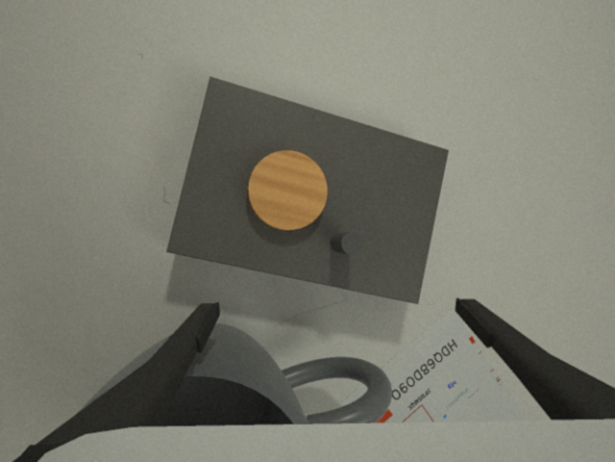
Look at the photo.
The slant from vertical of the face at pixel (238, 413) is 90°.
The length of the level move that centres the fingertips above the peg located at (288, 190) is 4.8 centimeters.
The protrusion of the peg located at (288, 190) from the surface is 0.7 centimeters.
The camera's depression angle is 78°.
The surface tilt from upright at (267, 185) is 90°.
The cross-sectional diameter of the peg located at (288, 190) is 3.7 centimeters.
